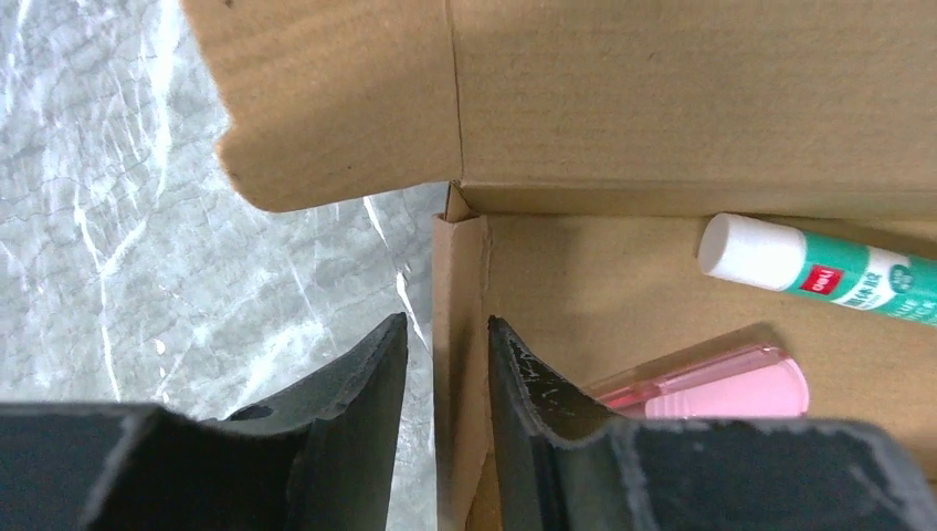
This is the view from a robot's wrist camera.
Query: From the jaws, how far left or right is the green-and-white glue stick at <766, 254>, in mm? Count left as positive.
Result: -92
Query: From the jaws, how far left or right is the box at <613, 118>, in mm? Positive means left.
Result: -37
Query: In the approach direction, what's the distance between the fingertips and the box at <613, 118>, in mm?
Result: 7
